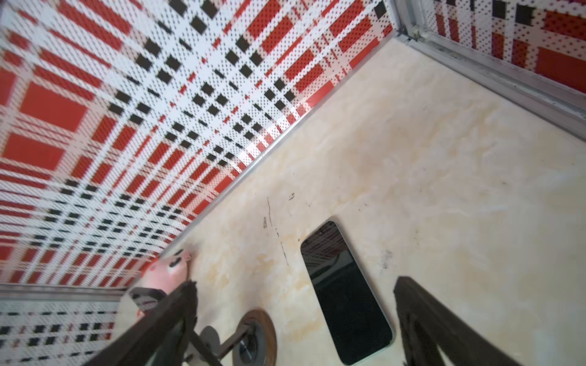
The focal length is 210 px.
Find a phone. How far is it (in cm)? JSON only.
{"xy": [361, 331], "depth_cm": 22.5}
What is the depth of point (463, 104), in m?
0.25
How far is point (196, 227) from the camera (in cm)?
58.1
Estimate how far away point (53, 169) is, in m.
0.43
